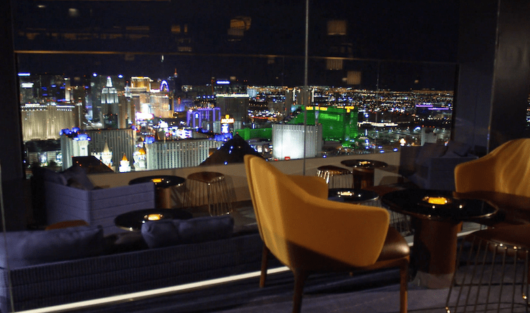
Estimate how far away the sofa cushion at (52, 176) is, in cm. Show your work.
Edge pixels: (42, 174), (67, 180)
True size ≈ 26.1 cm
Size in the image = sqrt((67 - 42)^2 + (180 - 174)^2) = 26 px
Focal length ≈ 430 px
Distance from the camera = focal length * true size / size in the image = 430 * 26.1 / 26 = 431.7 cm
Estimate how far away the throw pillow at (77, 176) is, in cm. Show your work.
Edge pixels: (73, 165), (87, 190)
True size ≈ 29.7 cm
Size in the image = sqrt((87 - 73)^2 + (190 - 165)^2) = 29 px
Distance from the camera = focal length * true size / size in the image = 430 * 29.7 / 29 = 440.4 cm
